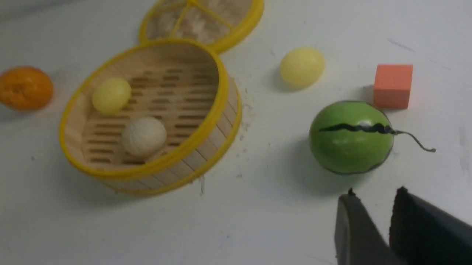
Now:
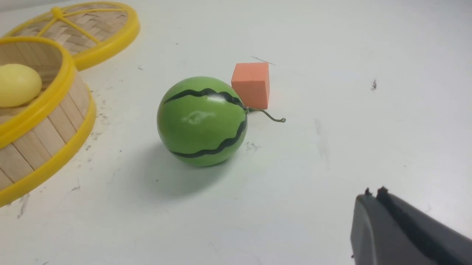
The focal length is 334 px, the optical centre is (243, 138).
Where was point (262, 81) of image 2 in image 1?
[407, 90]
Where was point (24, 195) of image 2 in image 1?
[200, 177]
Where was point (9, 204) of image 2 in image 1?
[191, 182]
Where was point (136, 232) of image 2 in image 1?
[294, 226]
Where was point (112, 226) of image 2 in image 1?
[274, 217]
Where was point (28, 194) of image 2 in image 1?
[203, 176]
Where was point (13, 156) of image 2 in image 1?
[195, 157]
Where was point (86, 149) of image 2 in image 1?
[240, 139]
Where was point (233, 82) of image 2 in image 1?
[376, 90]
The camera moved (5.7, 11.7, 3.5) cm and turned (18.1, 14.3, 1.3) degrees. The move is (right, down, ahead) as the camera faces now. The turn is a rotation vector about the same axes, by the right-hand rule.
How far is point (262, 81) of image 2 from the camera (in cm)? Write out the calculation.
Same point in image 1: (407, 90)
Lens distortion: small
Corrected for the turn = (407, 90) rotated by (-18.1, -14.3, -1.3) degrees = (313, 194)
Shift in y = 194 - 81 = 113 px
Pixels from centre = 194 - 138 = 56 px
Depth = (focal length × move down - pixels from centre × move ahead) / shift = (334 × 11.7 - 56 × 3.5) / 113 = (3907.8 - 196) / 113 = 3711.8 / 113 = 32.8 cm
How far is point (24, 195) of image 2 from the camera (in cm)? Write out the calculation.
Same point in image 1: (200, 177)
Lens distortion: small
Corrected for the turn = (200, 177) rotated by (-18.1, -14.3, -1.3) degrees = (103, 302)
Shift in y = 302 - 195 = 107 px
Pixels from centre = 302 - 138 = 164 px
Depth = (focal length × move down - pixels from centre × move ahead) / shift = (334 × 11.7 - 164 × 3.5) / 107 = (3907.8 - 574) / 107 = 3333.8 / 107 = 31.2 cm
